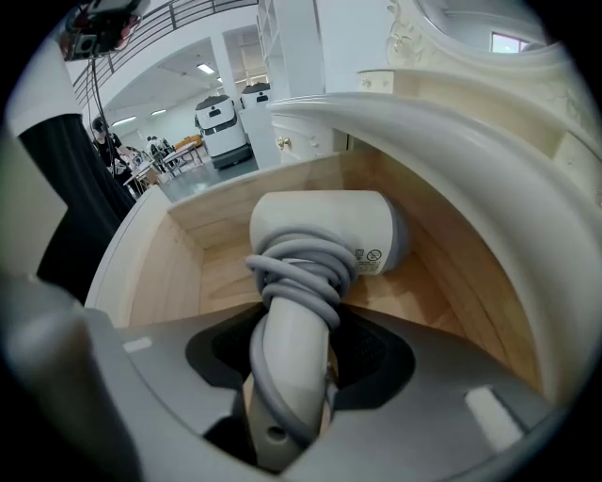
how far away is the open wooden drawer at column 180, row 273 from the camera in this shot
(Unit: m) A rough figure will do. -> Approximately 0.12 m.
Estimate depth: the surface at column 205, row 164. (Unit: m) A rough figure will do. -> Roughly 2.51 m.
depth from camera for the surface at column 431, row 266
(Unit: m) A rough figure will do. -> I'd estimate 0.12 m.
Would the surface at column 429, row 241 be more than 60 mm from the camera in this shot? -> Yes
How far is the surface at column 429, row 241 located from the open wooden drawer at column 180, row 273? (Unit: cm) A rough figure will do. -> About 26 cm, straight-line.
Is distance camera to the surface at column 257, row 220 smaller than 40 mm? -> No
